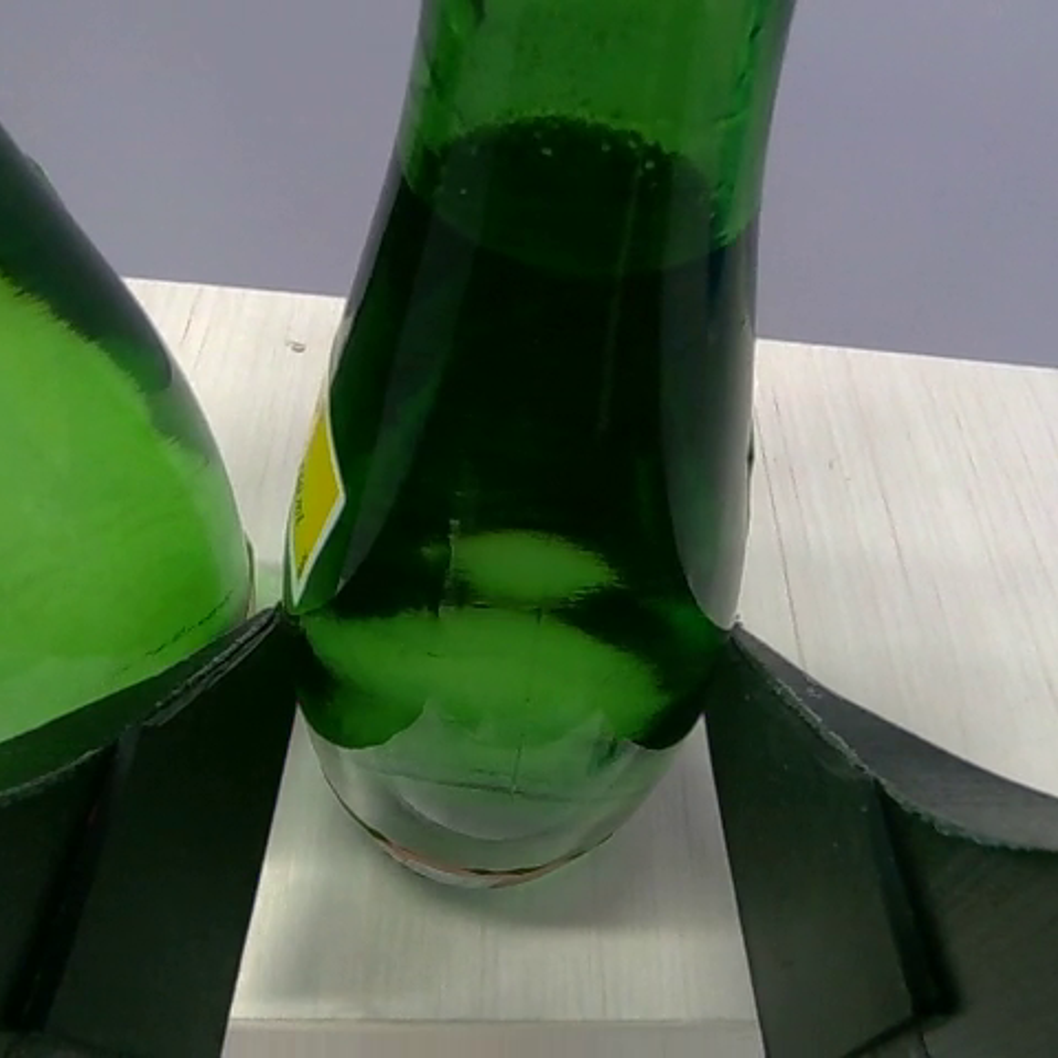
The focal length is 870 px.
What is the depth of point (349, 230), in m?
0.39
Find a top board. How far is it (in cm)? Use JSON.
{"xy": [940, 574], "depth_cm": 24.0}
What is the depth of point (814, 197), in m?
0.38
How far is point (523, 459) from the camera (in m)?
0.09
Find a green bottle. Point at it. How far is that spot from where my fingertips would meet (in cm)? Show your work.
Where the fingertips would meet: at (504, 637), depth ≈ 14.9 cm
Green bottle: at (532, 441), depth ≈ 9.1 cm
Forward = object depth - fingertip depth = 9.1 - 14.9 = -5.8 cm
Right of the fingertips ≈ 0.5 cm
Down from the fingertips ≈ -2.7 cm
Distance = sqrt(forward^2 + right^2 + down^2) = sqrt((-5.8)^2 + 0.5^2 + (-2.7)^2) = 6.4 cm
